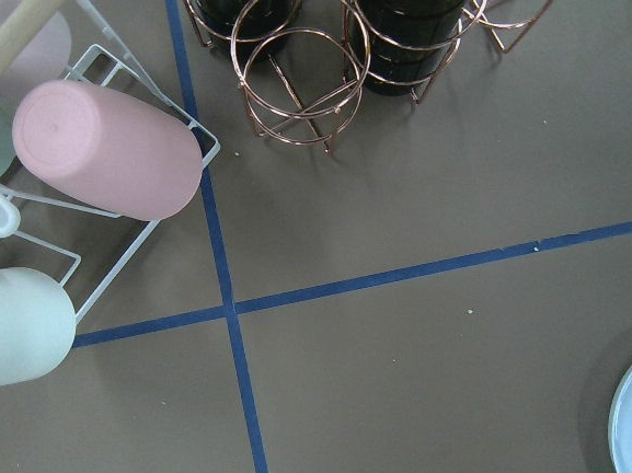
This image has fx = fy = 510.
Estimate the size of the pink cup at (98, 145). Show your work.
Actual size ≈ 11.4 cm
Edge pixels: (18, 111), (197, 188)
Apparent size = √((197 - 18)² + (188 - 111)²) = 195 px
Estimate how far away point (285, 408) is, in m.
0.42
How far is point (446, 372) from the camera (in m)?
0.42
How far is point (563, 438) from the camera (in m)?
0.43
